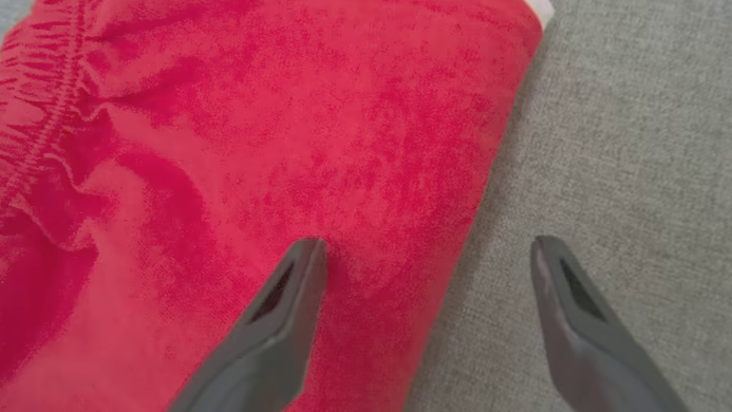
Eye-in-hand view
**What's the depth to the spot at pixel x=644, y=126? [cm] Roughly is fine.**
approx. 12 cm

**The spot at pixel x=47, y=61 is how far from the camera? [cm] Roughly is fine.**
approx. 14 cm

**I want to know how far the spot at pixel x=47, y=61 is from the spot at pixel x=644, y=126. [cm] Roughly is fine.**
approx. 15 cm

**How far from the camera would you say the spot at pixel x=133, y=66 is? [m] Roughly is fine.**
approx. 0.14 m

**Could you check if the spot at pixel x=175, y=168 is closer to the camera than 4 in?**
nope

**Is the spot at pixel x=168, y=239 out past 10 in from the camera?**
nope

